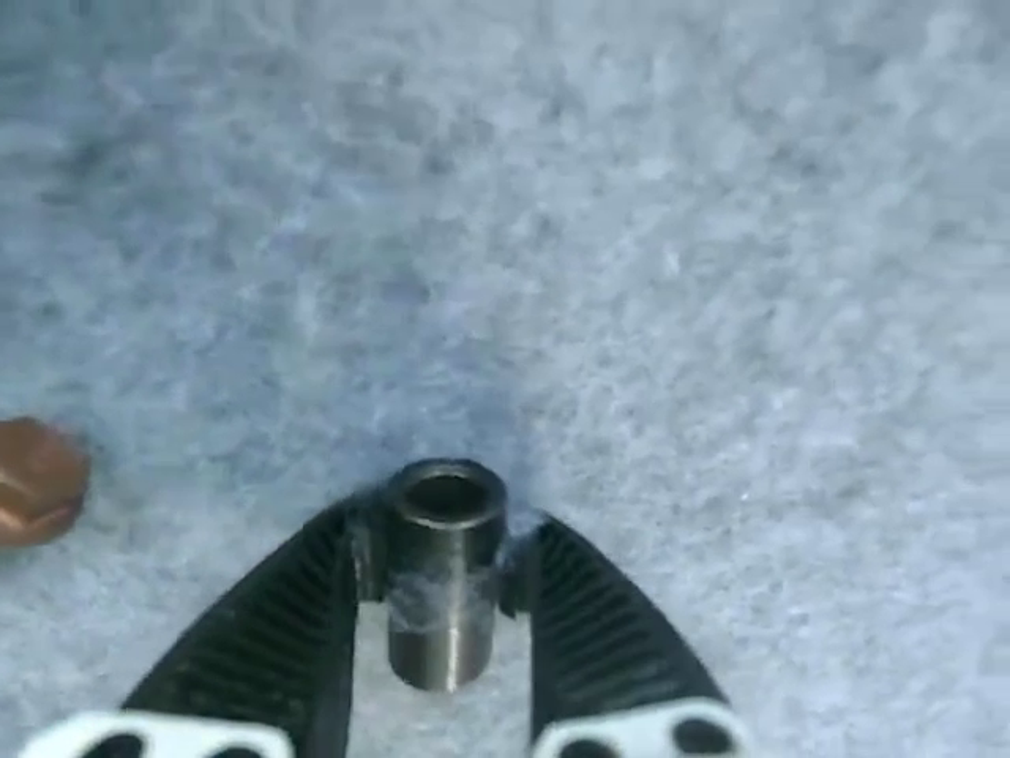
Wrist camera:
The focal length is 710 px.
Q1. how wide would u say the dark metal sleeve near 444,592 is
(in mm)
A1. Roughly 17 millimetres

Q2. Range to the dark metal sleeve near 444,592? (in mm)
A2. Roughly 109 millimetres

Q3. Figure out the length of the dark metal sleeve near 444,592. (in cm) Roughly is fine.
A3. Roughly 4 centimetres

